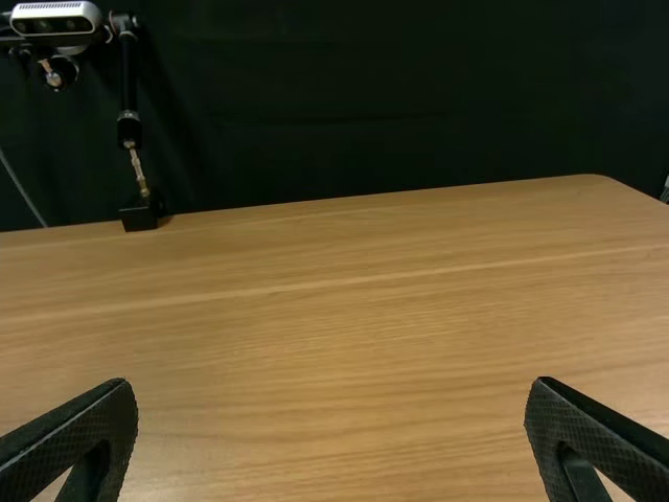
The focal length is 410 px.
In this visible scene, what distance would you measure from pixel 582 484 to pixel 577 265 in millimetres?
398

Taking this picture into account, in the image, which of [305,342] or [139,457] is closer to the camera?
[139,457]

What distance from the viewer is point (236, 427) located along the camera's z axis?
27.6cm

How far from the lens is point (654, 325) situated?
0.332 meters

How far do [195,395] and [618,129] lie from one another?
0.782 meters

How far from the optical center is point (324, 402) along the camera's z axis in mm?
290

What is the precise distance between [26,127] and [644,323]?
0.832 m

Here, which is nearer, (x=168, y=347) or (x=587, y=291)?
(x=168, y=347)

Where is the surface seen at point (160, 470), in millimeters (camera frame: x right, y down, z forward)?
(-105, 137, 253)

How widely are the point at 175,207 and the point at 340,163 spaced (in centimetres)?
30.8

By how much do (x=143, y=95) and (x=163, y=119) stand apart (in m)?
0.045

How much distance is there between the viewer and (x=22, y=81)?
1.957 ft

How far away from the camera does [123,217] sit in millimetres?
570

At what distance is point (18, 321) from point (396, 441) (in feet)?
1.281

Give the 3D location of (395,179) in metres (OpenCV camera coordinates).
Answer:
(0.120, -0.130, 0.718)

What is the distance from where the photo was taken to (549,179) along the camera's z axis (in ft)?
2.068

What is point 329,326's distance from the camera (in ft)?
1.190

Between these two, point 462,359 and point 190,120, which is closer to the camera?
point 462,359

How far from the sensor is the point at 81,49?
451 mm

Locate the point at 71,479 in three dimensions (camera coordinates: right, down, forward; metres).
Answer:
(-0.052, 0.046, 0.082)

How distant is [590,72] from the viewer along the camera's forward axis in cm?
64.5

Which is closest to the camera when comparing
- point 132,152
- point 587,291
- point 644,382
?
point 644,382

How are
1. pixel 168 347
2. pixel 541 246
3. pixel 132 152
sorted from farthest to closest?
pixel 132 152
pixel 541 246
pixel 168 347
